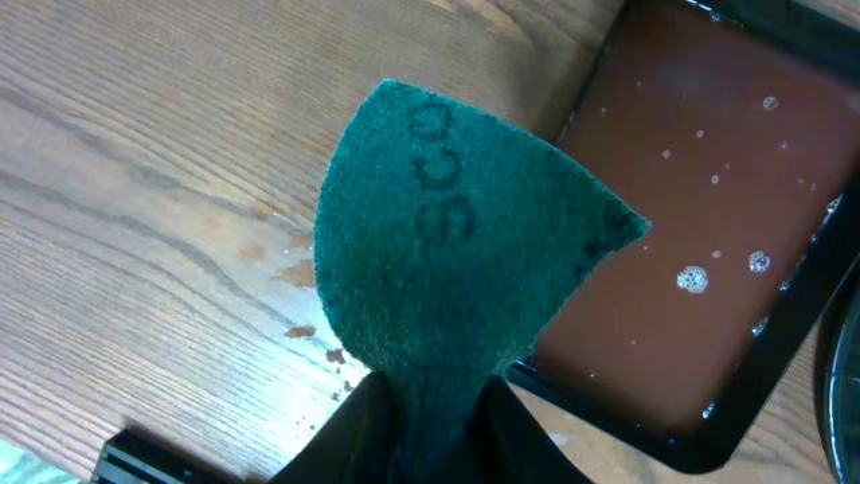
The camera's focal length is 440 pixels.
sideways alignment to the black tray seen at x=789, y=26: Right 21.6 centimetres
side offset from the fingertips to the dark green sponge: Right 0.7 centimetres
Gripper-view vertical move to the black tray seen at x=789, y=26: Up
Camera frame vertical offset sign from the gripper's centerline for the dark green sponge: Up
